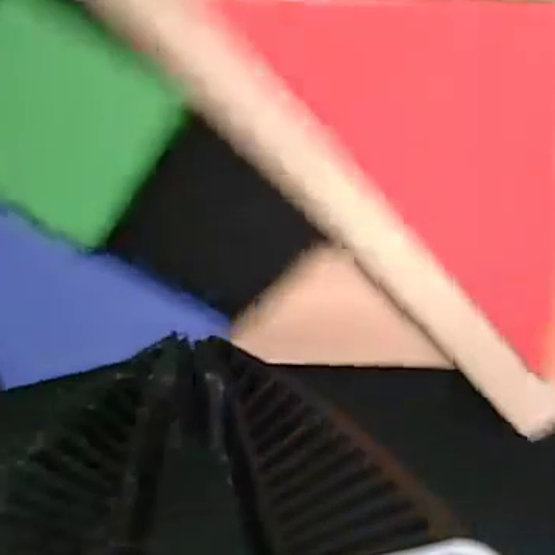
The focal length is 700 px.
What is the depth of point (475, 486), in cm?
15.9
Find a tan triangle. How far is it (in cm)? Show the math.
Location: (333, 322)
Endpoints: (341, 363), (345, 250)
Span in the image = sqrt((345 - 341)^2 + (363 - 250)^2) = 113 px
Actual span ≈ 2.4 cm
Depth = focal length * actual span / span in the image = 700 * 2.4 / 113 = 14.9 cm
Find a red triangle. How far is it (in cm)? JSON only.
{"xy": [410, 133], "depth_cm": 12.6}
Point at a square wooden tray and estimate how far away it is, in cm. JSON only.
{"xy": [271, 127], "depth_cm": 12.6}
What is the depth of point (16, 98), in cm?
12.2
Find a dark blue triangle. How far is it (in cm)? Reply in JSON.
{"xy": [53, 296], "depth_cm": 13.6}
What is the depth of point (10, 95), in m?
0.122
